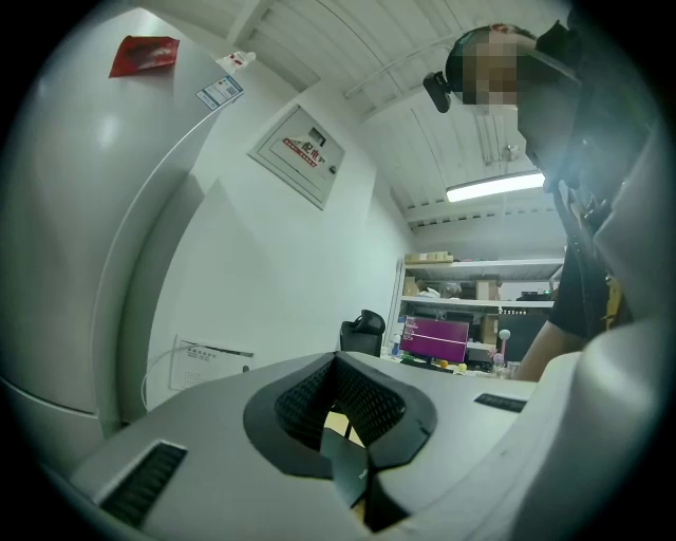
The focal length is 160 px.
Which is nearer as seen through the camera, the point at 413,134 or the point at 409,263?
the point at 413,134

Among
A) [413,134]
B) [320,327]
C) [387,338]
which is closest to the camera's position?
[320,327]

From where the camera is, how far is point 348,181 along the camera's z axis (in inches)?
40.59

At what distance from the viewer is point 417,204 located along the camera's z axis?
7.345 ft

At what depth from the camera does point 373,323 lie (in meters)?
1.159

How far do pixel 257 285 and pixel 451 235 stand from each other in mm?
2846

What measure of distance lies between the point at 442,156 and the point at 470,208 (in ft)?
3.019

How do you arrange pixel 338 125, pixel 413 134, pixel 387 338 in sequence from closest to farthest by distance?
pixel 338 125
pixel 413 134
pixel 387 338

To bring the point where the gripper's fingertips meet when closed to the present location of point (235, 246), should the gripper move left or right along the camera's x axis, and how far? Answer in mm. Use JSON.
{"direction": "left", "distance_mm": 402}

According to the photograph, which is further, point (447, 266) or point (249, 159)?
point (447, 266)

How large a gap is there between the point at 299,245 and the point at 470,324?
2300mm

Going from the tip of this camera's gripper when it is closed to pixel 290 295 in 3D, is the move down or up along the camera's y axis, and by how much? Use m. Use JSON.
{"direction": "down", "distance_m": 0.059}

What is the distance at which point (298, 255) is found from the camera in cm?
76.0

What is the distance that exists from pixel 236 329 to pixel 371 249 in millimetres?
1355

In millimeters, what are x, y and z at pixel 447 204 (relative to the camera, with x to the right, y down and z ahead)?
(1635, -999, 2003)

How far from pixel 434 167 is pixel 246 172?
2032 mm

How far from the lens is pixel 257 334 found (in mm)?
606

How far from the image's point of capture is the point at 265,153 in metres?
0.612

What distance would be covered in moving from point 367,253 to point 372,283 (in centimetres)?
32.0

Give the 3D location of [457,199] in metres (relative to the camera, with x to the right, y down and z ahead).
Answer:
(1.302, -0.783, 1.401)

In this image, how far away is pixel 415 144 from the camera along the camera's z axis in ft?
4.475

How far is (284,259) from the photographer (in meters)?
0.706

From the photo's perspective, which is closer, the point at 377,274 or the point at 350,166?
the point at 350,166

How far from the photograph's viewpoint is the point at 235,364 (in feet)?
1.684

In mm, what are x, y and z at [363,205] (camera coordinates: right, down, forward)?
(202, -506, 1163)

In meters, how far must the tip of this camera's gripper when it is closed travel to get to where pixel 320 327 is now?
0.794

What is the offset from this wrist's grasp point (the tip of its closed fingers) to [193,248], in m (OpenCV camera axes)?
(-0.507, -0.132, 0.332)
